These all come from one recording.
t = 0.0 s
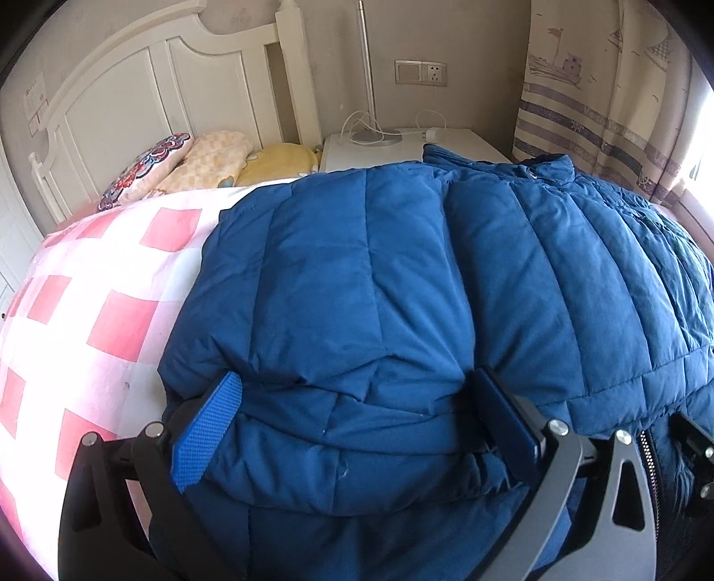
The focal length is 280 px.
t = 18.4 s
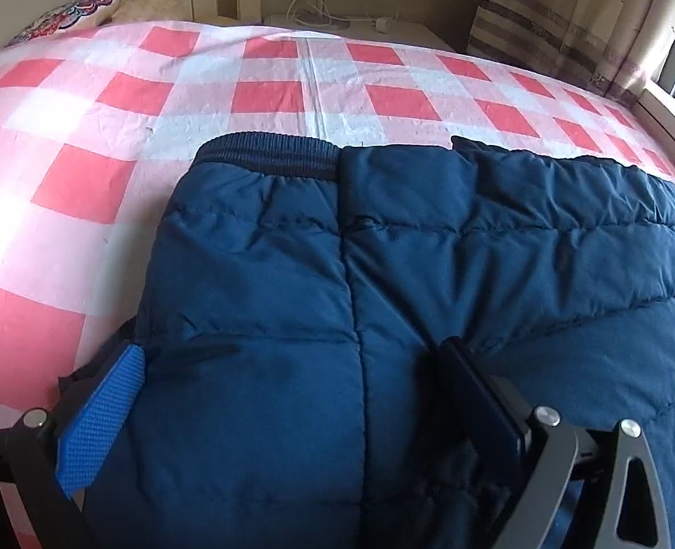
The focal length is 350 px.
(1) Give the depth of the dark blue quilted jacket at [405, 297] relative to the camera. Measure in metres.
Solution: Roughly 0.122 meters.
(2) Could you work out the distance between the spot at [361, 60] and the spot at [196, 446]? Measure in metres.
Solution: Roughly 0.367 meters.
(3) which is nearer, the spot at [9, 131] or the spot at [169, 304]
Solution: The spot at [169, 304].
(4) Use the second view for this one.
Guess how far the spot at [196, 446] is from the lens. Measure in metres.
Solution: Roughly 0.088 meters.
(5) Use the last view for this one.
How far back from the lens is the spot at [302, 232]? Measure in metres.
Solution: Roughly 0.130 meters.
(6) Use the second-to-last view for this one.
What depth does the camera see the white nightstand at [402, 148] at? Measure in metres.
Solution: Roughly 0.689 meters.
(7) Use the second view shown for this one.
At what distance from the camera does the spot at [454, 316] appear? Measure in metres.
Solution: Roughly 0.121 meters.
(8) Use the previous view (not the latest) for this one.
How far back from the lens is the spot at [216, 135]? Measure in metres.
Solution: Roughly 0.702 meters.
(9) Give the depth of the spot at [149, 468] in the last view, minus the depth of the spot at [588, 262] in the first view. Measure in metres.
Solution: -0.026 meters.
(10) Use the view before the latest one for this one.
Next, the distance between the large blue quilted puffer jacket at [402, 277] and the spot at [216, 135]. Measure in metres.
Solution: Roughly 0.906 meters.
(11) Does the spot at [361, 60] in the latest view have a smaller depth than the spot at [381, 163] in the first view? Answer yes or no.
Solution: Yes.
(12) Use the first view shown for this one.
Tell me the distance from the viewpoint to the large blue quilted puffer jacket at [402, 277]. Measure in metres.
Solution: Roughly 0.112 meters.
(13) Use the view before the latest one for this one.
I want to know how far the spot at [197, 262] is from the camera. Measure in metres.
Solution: Roughly 0.210 meters.
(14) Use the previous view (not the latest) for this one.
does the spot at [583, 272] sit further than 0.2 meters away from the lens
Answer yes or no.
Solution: No.
